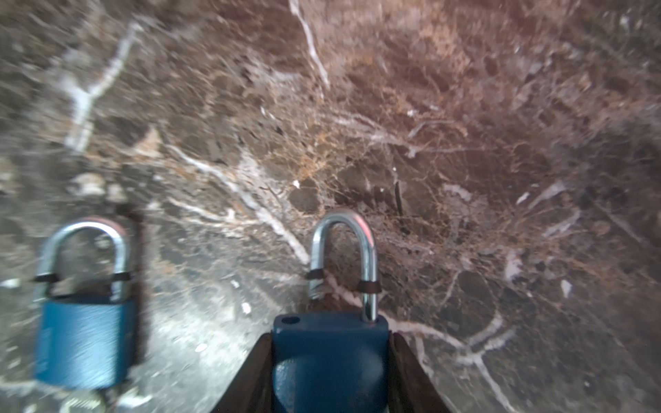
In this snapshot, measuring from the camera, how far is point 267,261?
4.71 inches

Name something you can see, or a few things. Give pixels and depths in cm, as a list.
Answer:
- open-shackle blue padlock (329, 357): 8.1 cm

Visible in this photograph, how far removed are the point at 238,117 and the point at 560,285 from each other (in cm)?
18.9

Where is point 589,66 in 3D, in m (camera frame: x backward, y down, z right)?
(-0.127, -0.076, 0.144)

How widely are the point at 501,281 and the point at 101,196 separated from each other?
0.212m

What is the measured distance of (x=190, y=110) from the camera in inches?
4.77

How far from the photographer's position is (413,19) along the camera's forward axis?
0.412 feet

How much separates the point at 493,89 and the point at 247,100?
13.3 cm

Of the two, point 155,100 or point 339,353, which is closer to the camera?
point 339,353

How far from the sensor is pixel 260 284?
0.391 ft

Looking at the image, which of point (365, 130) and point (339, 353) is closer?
point (339, 353)

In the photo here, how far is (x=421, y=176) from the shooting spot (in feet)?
0.403

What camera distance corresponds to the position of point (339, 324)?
0.087 meters

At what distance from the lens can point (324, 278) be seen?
12.0 centimetres

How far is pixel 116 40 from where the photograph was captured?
12.2cm

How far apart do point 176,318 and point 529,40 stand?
23.4 cm

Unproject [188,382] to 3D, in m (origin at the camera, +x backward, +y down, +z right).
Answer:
(-0.116, 0.080, -0.070)

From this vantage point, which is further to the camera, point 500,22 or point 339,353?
point 500,22
